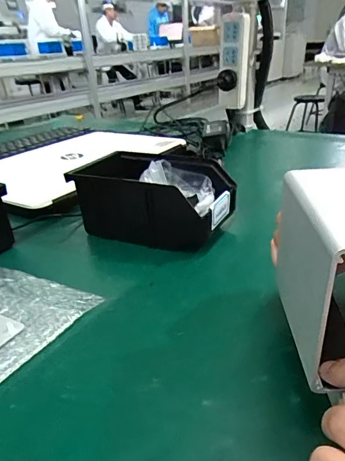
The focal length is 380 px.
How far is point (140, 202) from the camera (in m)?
0.411
